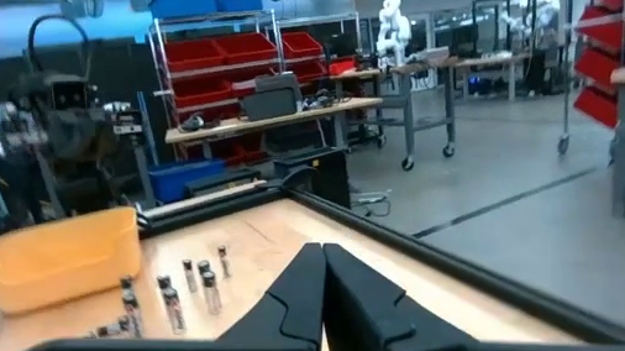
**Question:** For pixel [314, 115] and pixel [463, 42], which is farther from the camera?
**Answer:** pixel [463, 42]

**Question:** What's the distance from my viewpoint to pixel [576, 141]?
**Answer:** 4.04 m

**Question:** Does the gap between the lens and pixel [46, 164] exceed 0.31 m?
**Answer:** yep

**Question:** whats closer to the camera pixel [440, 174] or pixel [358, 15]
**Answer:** pixel [440, 174]

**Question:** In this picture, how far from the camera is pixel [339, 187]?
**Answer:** 2.83 m

